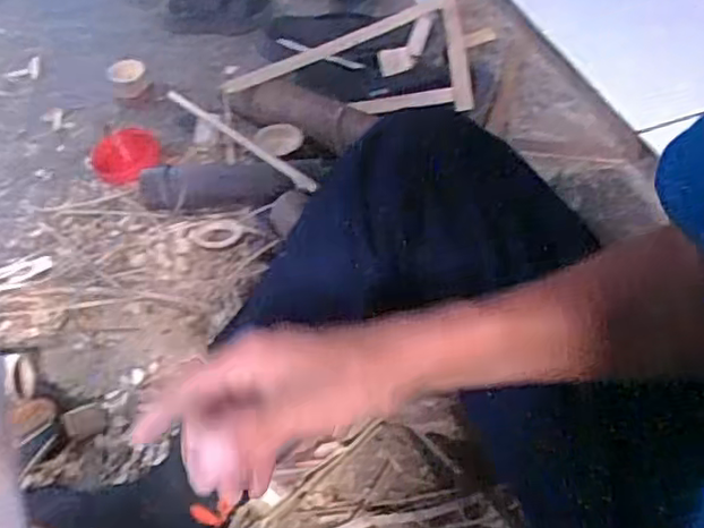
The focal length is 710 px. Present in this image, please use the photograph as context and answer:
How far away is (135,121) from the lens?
104.2 cm

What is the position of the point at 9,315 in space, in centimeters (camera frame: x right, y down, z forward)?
(-42.0, 6.4, 82.7)

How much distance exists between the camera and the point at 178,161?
101.3cm

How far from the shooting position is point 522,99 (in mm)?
1037

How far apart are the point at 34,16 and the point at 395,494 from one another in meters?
1.02

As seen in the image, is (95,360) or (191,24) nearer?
(95,360)

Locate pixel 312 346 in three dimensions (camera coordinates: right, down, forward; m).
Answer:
(-0.022, 0.045, 0.394)

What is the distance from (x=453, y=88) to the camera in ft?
3.43

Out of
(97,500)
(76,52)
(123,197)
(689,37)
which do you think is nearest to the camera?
(97,500)

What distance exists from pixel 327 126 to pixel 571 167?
1.063 feet

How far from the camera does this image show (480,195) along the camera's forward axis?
0.95 metres

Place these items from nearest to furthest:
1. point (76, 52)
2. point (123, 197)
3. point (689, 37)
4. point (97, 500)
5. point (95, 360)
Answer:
1. point (97, 500)
2. point (95, 360)
3. point (123, 197)
4. point (689, 37)
5. point (76, 52)

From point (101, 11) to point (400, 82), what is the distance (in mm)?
590

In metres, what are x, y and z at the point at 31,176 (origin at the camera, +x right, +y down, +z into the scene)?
(-0.468, -0.128, 0.984)

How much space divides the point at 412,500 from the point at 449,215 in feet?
1.25

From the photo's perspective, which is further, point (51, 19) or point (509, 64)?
point (51, 19)

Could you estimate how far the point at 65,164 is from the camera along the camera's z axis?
100.0 centimetres

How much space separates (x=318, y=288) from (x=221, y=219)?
0.16m

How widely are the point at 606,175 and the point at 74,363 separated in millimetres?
710

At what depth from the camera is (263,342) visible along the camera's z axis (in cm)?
39.4

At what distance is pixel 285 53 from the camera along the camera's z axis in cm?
105.8

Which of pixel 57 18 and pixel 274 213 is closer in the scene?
pixel 274 213

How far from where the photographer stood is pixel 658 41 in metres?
1.07
